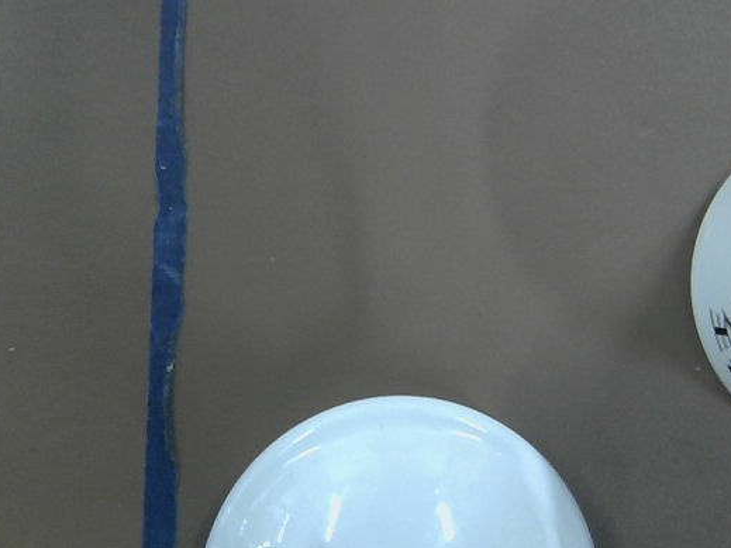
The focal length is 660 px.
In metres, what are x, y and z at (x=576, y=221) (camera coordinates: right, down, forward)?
(0.062, -0.015, 0.192)

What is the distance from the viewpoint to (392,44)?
19.4cm

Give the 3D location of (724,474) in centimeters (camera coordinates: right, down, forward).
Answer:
(10.5, 5.9, 18.9)

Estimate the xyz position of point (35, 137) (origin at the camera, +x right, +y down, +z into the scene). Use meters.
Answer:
(-0.097, -0.040, 0.195)

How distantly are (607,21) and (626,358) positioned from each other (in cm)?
10.1

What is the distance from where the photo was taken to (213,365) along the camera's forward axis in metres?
0.192

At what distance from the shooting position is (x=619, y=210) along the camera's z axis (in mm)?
191

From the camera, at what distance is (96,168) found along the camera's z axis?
194 millimetres

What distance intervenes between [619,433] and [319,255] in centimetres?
10.2

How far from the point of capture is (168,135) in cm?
19.4

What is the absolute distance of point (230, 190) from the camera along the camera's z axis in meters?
0.194

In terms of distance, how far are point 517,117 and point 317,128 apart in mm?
59

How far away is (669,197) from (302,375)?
121mm

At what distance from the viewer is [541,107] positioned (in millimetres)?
193

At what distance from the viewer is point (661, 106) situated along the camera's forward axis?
192 millimetres

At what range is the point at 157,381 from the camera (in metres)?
0.192

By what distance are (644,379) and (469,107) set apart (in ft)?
0.312

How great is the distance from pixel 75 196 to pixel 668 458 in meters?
0.189
